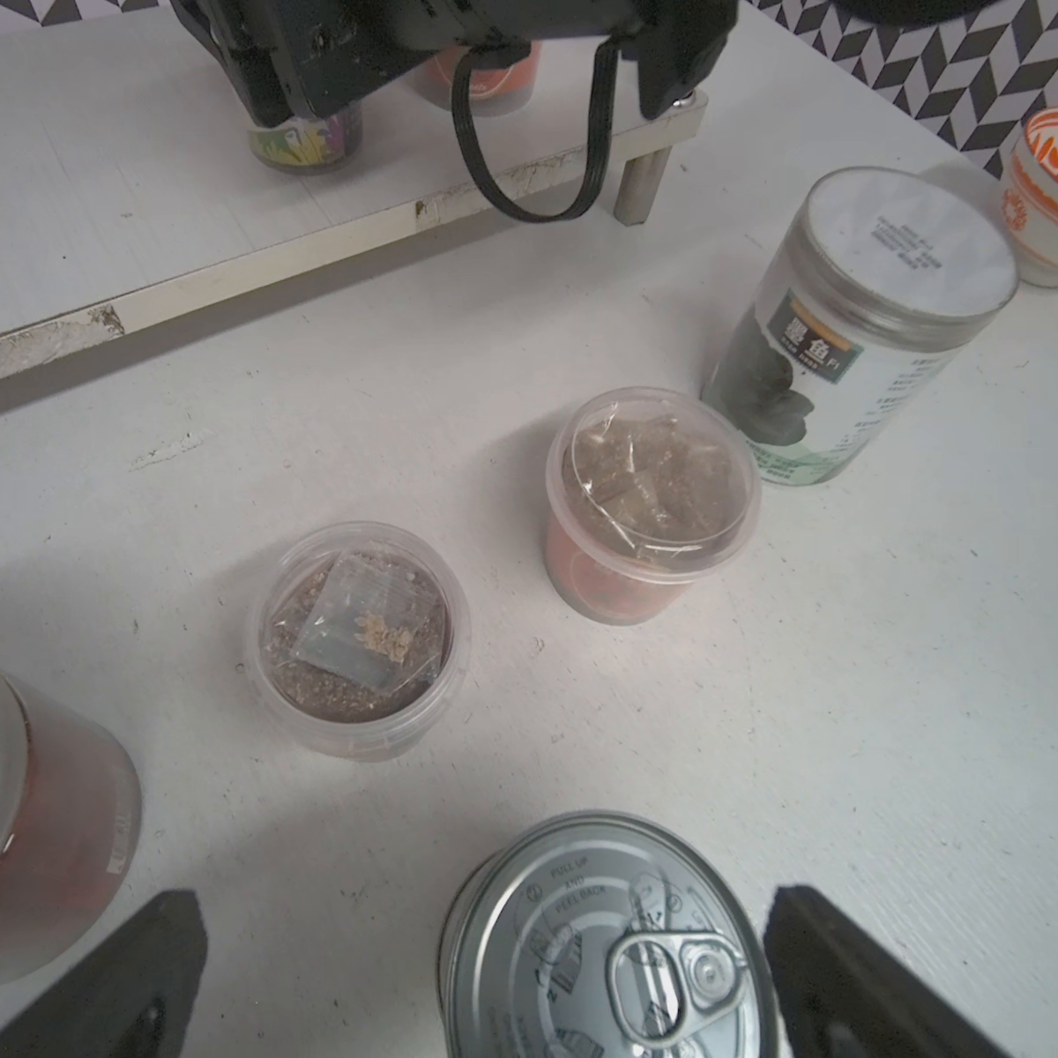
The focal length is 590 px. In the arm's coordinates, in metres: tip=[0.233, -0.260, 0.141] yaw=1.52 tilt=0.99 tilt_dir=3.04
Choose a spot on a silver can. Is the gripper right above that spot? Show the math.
Silver can: pixel (602, 953)
Where the gripper would land: (429, 915)
Error right in the picture ≈ 0.037 m
Error up in the picture ≈ -0.008 m
Picture right, in the arm's axes = (cos(yaw), sin(yaw)) = (cos(1.52), sin(1.52)) = (0.051, 0.999)
Picture up, in the arm's axes = (-sin(yaw), cos(yaw)) = (-0.999, 0.051)
Move = error right · picture right + error up · picture up = 0.037 · (0.051, 0.999) + (-0.008) · (-0.999, 0.051) = (0.010, 0.037) m
New position = tip + move = (0.233, -0.260) + (0.010, 0.037) = (0.243, -0.223) m
Distance to move = √(0.010² + 0.037²) = 0.038 m
Lined up (within 0.02 m)? 0.038 ≥ 0.02, so no
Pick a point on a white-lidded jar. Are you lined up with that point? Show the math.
White-lidded jar: pixel (890, 277)
Where the gripper would land: (429, 915)
Error right in the picture ≈ 0.163 m
Error up in the picture ≈ 0.196 m
Picture right, in the arm's axes = (cos(yaw), sin(yaw)) = (cos(1.52), sin(1.52)) = (0.051, 0.999)
Picture up, in the arm's axes = (-sin(yaw), cos(yaw)) = (-0.999, 0.051)
Move = error right · picture right + error up · picture up = 0.163 · (0.051, 0.999) + 0.196 · (-0.999, 0.051) = (-0.187, 0.173) m
New position = tip + move = (0.233, -0.260) + (-0.187, 0.173) = (0.046, -0.087) m
Distance to move = √((-0.187)² + 0.173²) = 0.255 m
Lined up (within 0.02 m)? 0.255 ≥ 0.02, so no
